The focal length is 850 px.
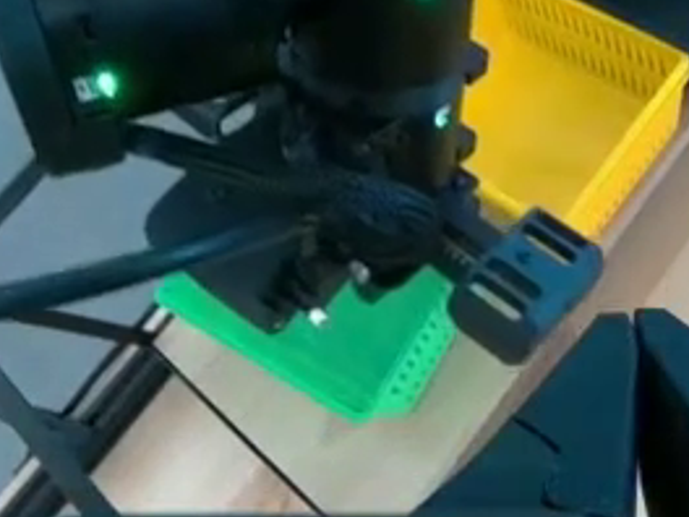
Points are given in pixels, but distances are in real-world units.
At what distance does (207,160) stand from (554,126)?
0.267 metres

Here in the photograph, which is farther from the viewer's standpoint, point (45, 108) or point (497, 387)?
point (497, 387)

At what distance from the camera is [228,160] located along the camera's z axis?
0.264 meters

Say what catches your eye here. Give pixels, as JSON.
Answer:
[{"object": "yellow plastic mesh basket", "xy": [554, 90]}]

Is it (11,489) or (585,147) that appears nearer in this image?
(585,147)

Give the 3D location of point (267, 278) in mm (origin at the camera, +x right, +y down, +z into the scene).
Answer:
(-22, 6, 270)

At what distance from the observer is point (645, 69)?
0.414 meters

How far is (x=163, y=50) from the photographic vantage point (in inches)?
8.71

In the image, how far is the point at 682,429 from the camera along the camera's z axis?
74 millimetres

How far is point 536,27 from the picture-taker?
1.550ft

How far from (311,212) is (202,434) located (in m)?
0.321

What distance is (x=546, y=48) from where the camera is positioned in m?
0.483

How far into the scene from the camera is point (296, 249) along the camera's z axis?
0.890 feet

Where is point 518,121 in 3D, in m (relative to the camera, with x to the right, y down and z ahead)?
(0.101, -0.080, 0.483)

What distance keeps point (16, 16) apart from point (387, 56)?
9.3 centimetres

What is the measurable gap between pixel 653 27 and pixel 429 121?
24.3 centimetres

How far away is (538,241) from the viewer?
0.305 metres

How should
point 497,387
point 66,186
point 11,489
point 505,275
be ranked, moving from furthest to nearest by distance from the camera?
point 66,186 > point 11,489 > point 497,387 > point 505,275
